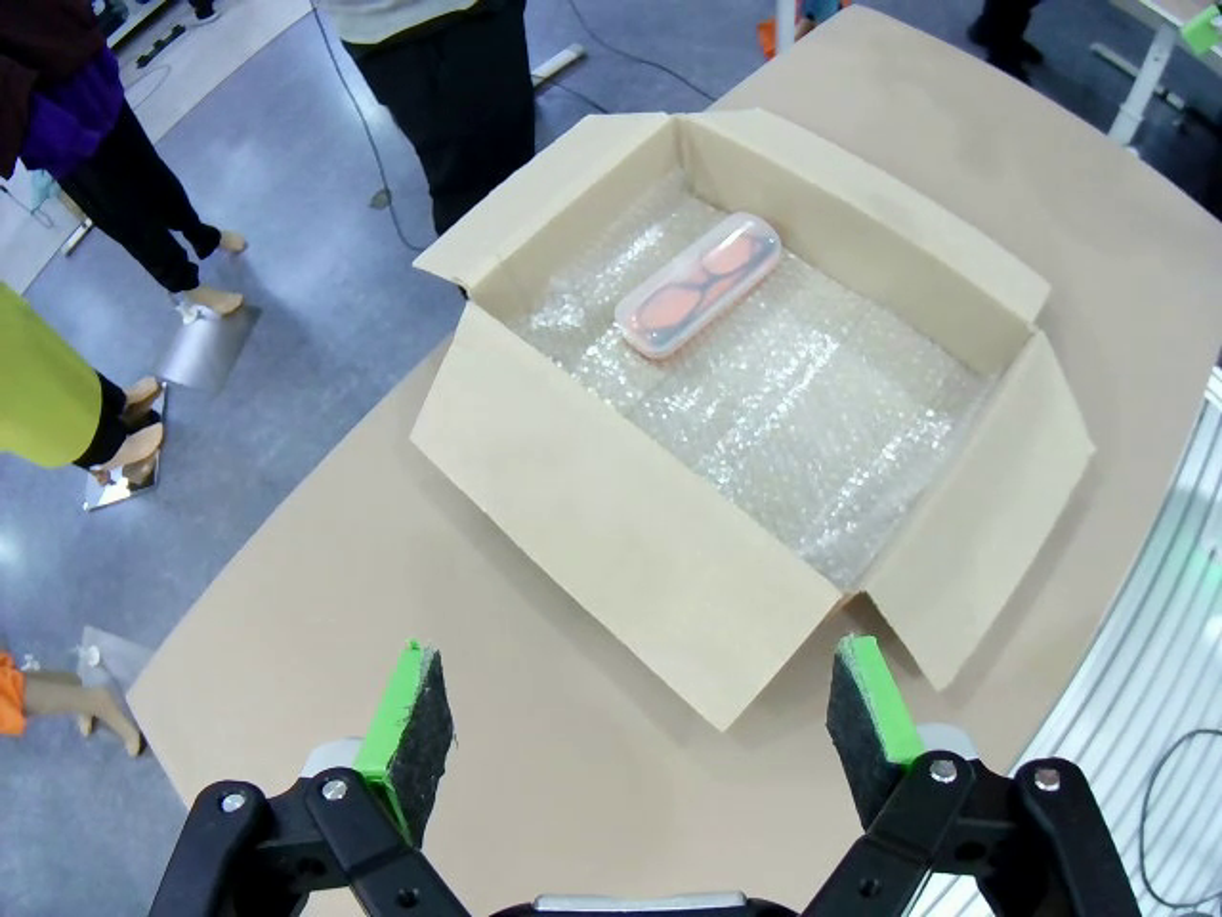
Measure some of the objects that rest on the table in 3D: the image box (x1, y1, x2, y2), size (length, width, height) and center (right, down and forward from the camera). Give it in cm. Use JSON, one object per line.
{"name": "cardboard box", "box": [412, 111, 1092, 730], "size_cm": [52.9, 44.7, 10.5], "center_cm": [10.3, -8.3, 51.4]}

